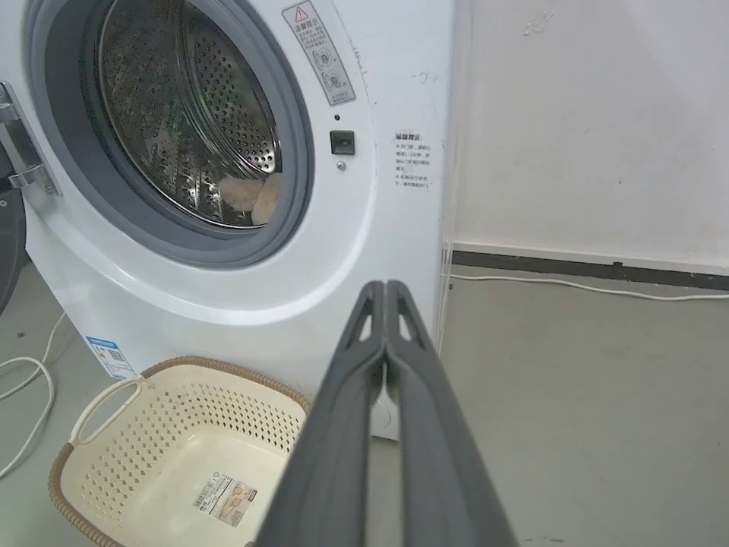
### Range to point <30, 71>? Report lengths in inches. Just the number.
15.5

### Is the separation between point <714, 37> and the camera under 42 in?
yes

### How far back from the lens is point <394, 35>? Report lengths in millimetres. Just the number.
265

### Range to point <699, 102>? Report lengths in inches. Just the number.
25.3

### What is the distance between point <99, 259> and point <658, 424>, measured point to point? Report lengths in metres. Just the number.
0.912

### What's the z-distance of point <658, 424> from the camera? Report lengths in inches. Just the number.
23.3

